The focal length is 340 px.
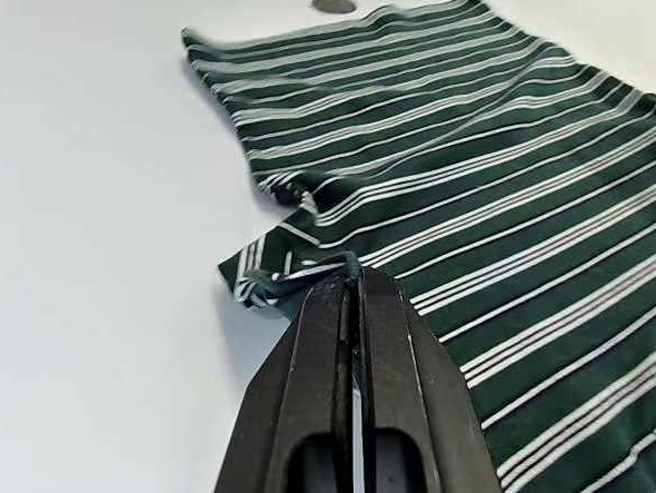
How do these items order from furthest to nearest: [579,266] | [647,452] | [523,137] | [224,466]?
[523,137], [579,266], [647,452], [224,466]

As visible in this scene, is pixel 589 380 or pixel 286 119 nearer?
pixel 589 380

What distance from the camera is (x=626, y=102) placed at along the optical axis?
0.901ft

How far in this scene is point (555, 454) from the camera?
12.4 cm

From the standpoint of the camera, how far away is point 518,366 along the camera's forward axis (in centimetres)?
14.3

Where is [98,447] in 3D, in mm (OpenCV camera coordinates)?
(-91, 80, 130)

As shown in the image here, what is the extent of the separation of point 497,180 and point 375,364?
0.195 metres

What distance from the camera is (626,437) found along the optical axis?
5.01 inches

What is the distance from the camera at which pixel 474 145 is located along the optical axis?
0.768ft

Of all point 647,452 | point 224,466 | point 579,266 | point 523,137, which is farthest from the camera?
point 523,137

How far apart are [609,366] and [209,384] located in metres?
0.179

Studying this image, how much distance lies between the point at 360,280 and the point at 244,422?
0.140ft

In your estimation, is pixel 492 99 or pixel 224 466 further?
pixel 492 99

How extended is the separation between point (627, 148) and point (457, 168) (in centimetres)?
13.7

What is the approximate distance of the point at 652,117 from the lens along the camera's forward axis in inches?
10.54

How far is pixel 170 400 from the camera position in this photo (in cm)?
14.3

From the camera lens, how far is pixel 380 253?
17.6 centimetres

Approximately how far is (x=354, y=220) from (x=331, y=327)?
4.79 inches

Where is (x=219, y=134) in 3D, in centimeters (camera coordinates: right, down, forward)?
(-8.0, -8.3, 25.7)

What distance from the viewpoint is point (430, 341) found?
0.212 ft

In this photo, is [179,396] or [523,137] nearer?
[179,396]

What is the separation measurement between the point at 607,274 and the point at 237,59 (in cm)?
31.9

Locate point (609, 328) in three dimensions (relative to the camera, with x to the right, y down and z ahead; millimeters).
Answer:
(134, 39, 155)
